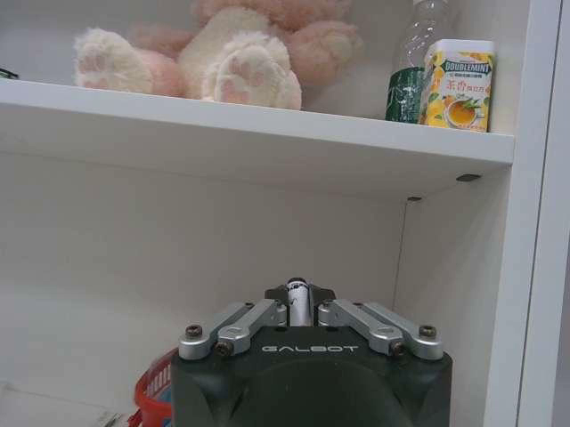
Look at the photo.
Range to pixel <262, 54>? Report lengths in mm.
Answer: The camera is 245 mm from pixel <262, 54>.
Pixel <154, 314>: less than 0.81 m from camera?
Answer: Yes
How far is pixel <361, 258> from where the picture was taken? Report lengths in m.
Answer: Close to 0.453 m.
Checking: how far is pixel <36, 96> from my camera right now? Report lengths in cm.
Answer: The camera is 24.3 cm from pixel <36, 96>.
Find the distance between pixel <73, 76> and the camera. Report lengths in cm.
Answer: The camera is 50.0 cm from pixel <73, 76>.
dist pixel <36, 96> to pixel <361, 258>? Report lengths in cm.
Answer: My estimate is 37.4 cm.
